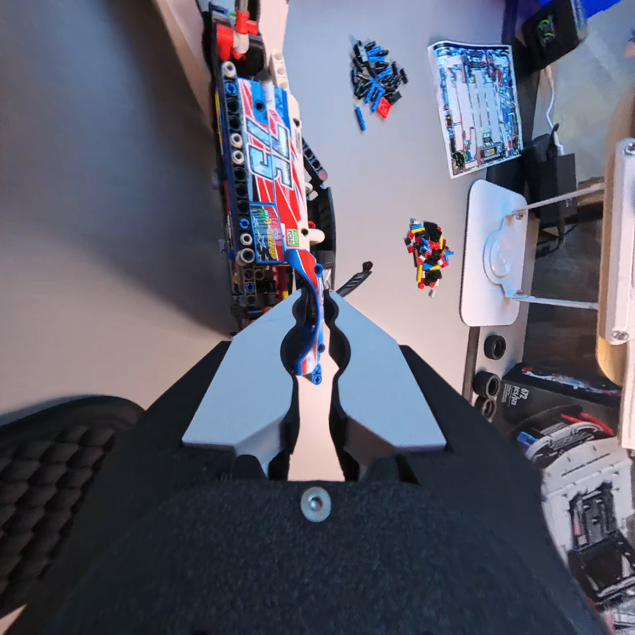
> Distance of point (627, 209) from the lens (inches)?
10.7 in
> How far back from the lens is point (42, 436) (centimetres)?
18.6 cm
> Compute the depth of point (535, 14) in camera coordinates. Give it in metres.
0.412 m
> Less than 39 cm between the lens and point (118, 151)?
Yes
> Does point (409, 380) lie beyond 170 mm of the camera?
No
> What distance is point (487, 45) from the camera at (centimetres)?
39.4 cm
